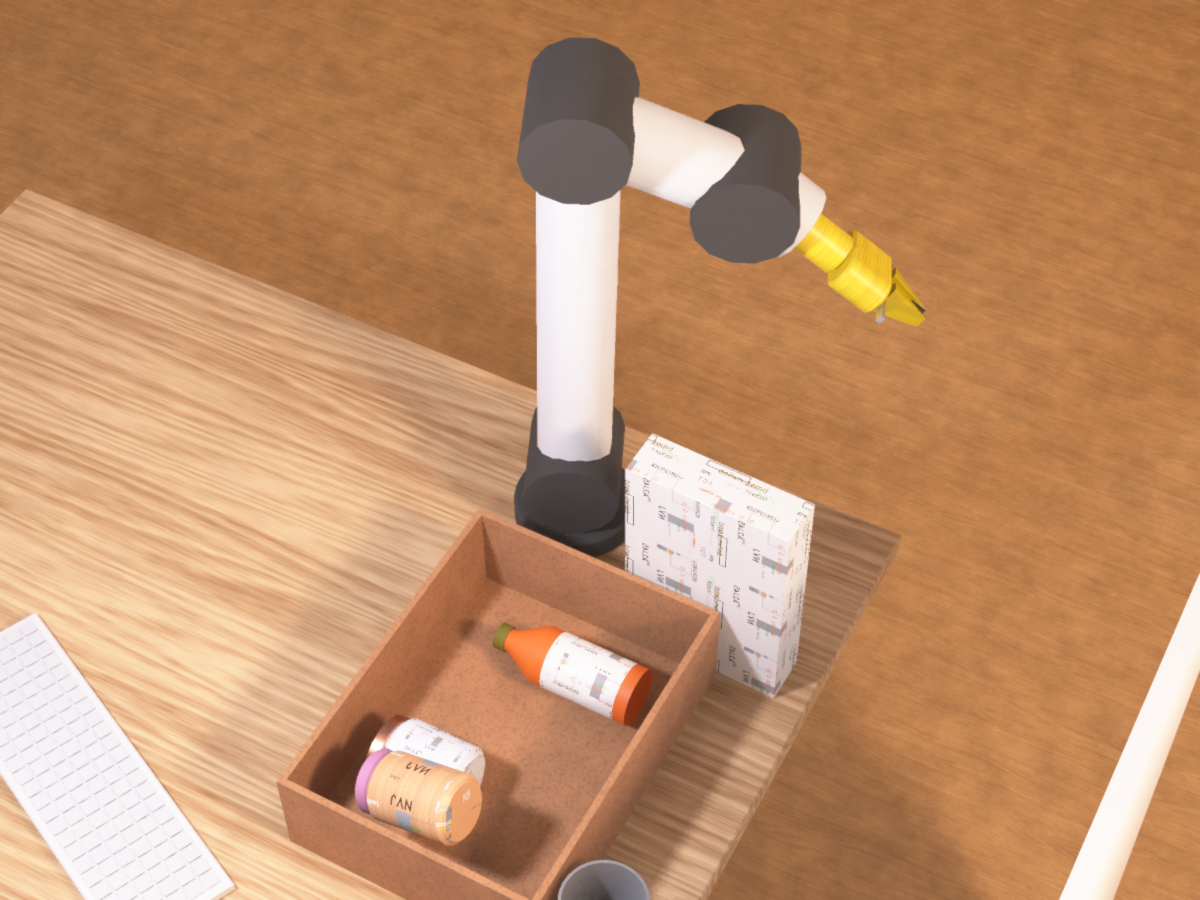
[INFO] viewer distance to the jar at (419, 795) (metres): 2.08
[INFO] viewer distance to the box at (722, 554) (metres): 2.19
[INFO] viewer distance to the bottle at (577, 670) (metres): 2.27
[INFO] viewer distance to the keyboard at (91, 783) (metres): 2.24
